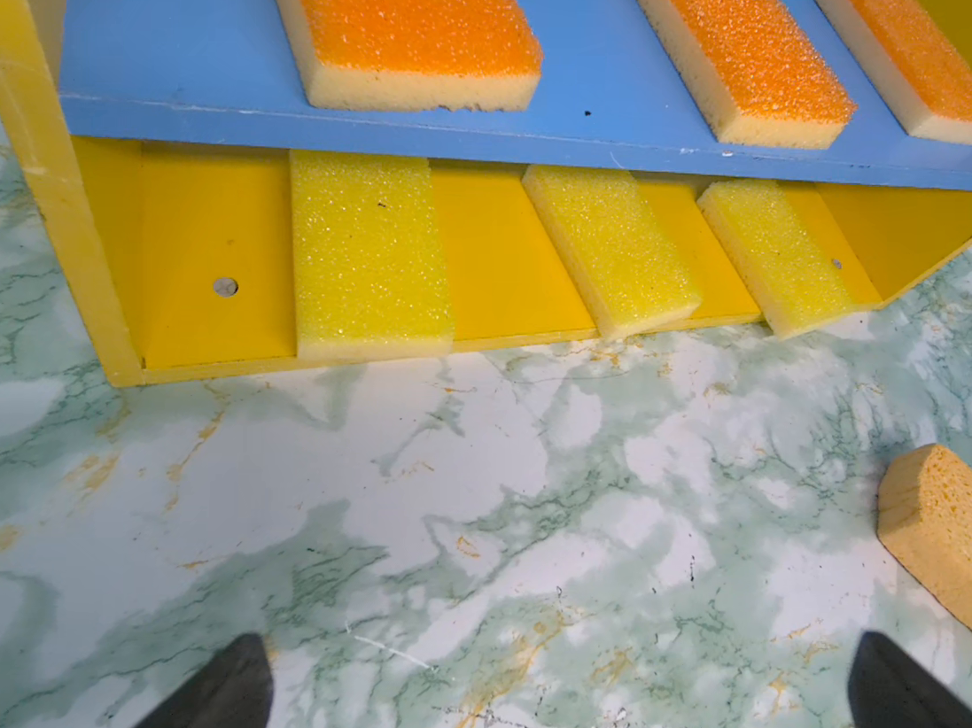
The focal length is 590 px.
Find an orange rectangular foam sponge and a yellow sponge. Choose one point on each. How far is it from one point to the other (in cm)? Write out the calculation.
Orange rectangular foam sponge: pixel (405, 22), depth ≈ 17.4 cm
Yellow sponge: pixel (363, 207), depth ≈ 29.6 cm
Gap across the image ≈ 5.7 cm
Depth gap = 29.6 − 17.4 = 12.2 cm
Total distance = √(gap across the image² + depth gap²) = √(5.7² + 12.2²) = 13.5 cm
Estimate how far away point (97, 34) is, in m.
0.154
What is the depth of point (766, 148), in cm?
25.7
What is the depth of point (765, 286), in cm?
40.4
